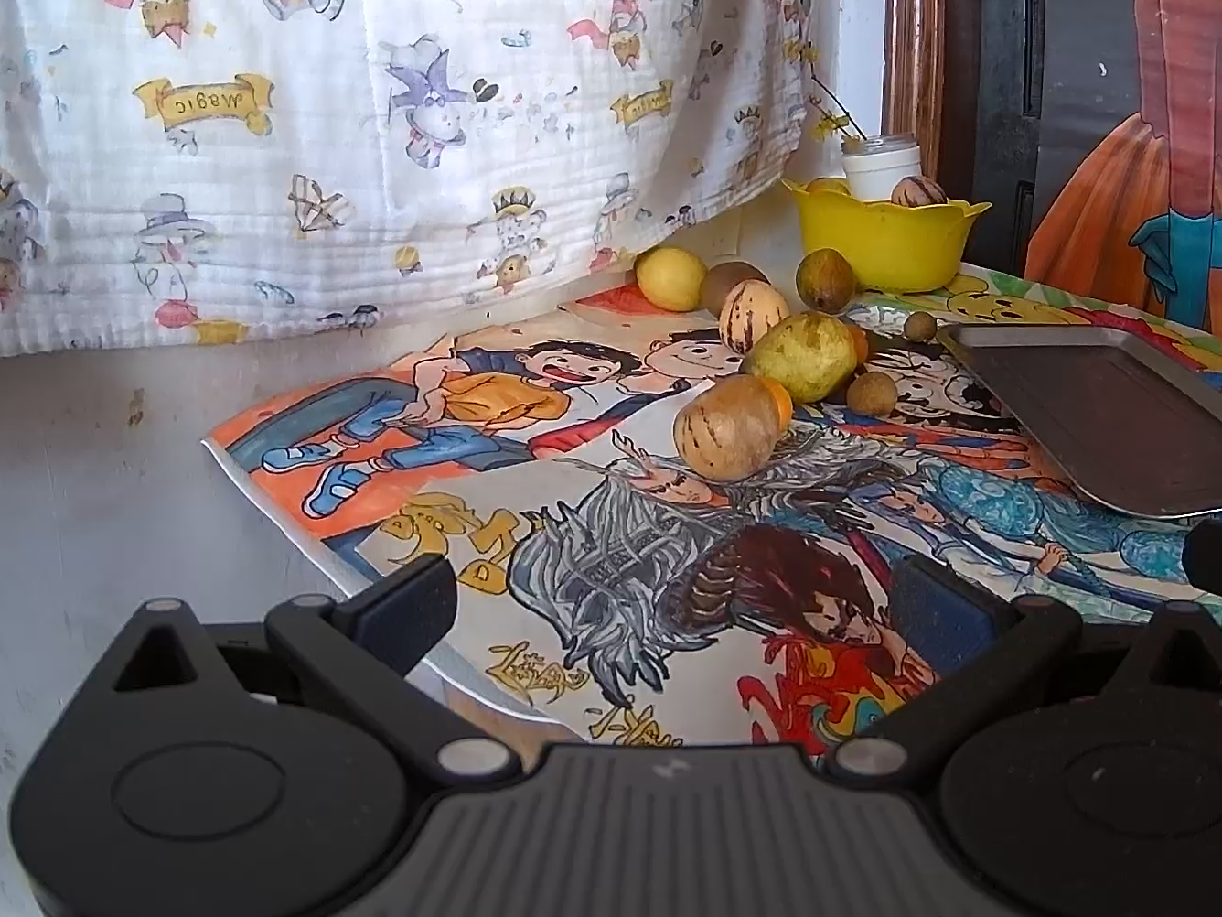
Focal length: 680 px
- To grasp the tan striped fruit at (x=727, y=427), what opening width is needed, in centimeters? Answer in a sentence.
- In reality, the tan striped fruit at (x=727, y=427) is 4.8 cm wide.
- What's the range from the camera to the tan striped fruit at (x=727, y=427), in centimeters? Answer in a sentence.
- Seen from the camera, the tan striped fruit at (x=727, y=427) lies at a depth of 28.2 cm.
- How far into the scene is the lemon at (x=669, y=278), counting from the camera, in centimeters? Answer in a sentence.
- The lemon at (x=669, y=278) lies at roughly 54.0 cm from the camera.
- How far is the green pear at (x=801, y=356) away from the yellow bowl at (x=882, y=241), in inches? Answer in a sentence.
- From the green pear at (x=801, y=356) to the yellow bowl at (x=882, y=241) it is 11.5 in.
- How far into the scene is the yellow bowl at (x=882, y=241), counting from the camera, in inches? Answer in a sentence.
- The yellow bowl at (x=882, y=241) has a depth from the camera of 23.6 in.
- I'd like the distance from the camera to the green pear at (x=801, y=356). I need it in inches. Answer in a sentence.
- From where the picture was taken, the green pear at (x=801, y=356) is about 14.4 in away.
